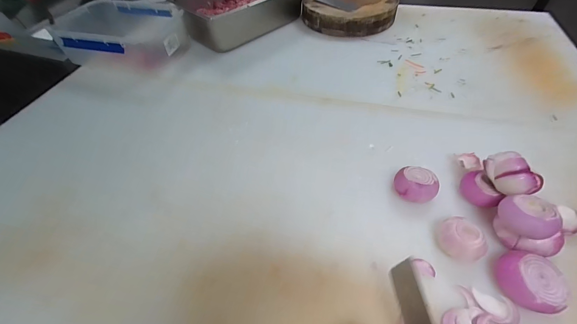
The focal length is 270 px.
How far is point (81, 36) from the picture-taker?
894 millimetres

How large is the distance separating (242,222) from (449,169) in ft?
1.637

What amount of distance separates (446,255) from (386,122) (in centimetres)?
37.7

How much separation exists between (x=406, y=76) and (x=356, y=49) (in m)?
0.232

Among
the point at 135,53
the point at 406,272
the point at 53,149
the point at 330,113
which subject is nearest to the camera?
the point at 406,272

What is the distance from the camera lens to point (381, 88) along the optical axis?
0.854 m

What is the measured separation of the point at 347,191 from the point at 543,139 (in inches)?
20.65

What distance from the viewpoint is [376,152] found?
70.4 cm

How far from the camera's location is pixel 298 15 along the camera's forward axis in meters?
1.186

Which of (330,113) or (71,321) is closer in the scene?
(71,321)

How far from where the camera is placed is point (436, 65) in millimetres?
916

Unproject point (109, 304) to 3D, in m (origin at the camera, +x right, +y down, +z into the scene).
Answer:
(-0.327, 0.261, 0.489)

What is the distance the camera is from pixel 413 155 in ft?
2.240

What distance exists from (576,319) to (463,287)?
0.177 m

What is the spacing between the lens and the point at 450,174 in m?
0.630

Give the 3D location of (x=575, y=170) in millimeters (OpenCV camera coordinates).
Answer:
(656, 20, 611)

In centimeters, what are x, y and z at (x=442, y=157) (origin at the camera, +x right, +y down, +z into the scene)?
(38.4, -1.1, 66.7)

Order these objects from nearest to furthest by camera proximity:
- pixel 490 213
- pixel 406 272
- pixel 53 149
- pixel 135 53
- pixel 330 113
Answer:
1. pixel 406 272
2. pixel 490 213
3. pixel 330 113
4. pixel 135 53
5. pixel 53 149

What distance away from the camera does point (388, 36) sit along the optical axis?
3.496ft

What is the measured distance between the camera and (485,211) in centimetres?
55.7

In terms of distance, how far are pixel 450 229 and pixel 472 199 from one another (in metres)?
0.122

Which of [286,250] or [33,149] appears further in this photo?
[33,149]
